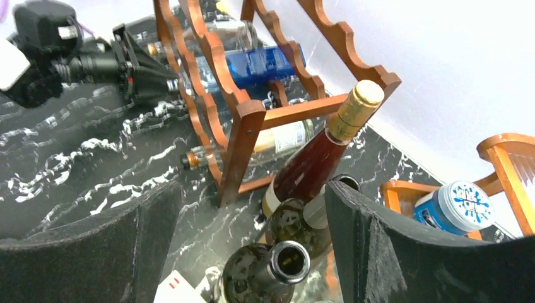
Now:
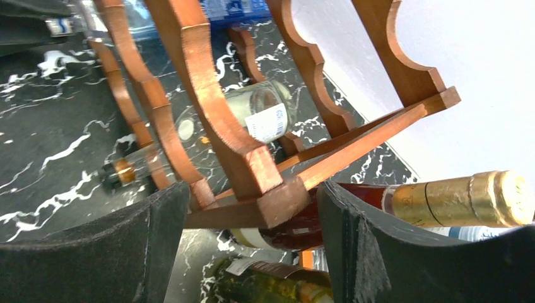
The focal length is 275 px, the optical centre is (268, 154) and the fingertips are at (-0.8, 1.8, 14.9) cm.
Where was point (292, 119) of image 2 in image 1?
[310, 134]
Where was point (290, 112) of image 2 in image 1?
[309, 132]
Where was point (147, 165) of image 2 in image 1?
[206, 158]
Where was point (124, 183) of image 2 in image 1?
[191, 166]
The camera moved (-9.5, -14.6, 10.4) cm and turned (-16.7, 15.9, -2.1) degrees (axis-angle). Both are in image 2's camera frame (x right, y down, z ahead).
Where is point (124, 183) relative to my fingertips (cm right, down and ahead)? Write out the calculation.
Same point in image 1: (191, 166)
Lens distortion: small
Without the rotation = (191, 166) rotated by (16.7, -15.9, 2.1) degrees = (95, 75)
Disparity in y = 75 - 183 = -108 px
Pixels from centre = 75 - 154 = -79 px
Depth = (focal length * move down - pixels from centre * move ahead) / disparity = (275 * (-14.6) - (-79) * 10.4) / (-108) = (-4015 - (-821.6)) / (-108) = -3193.4 / (-108) = 29.6 cm
Right of the camera = (x - centre x) * depth / focal length = (124 - 268) * 29.6 / 275 = -15.5 cm
Down from the camera = (y - centre y) * depth / focal length = (183 - 154) * 29.6 / 275 = 3.1 cm
From the fingertips = (right, down, depth) - fingertips = (-15.5, 3.1, 29.6) - (-0.8, 1.8, 14.9) = (-14.7, 1.3, 14.7) cm
Between the fingers? no
